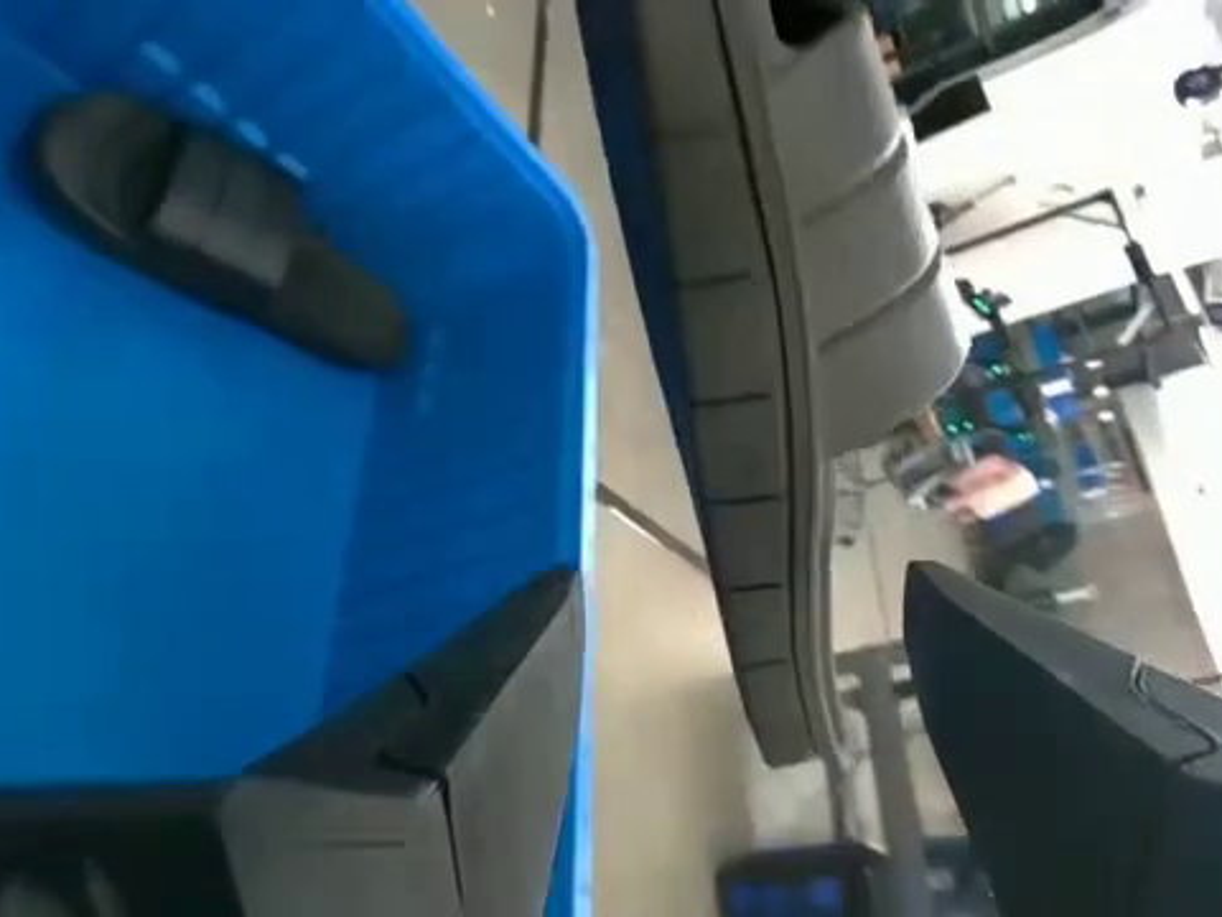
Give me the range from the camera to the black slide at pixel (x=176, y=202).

approximately 48.3 cm

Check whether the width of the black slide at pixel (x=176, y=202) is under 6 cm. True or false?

false

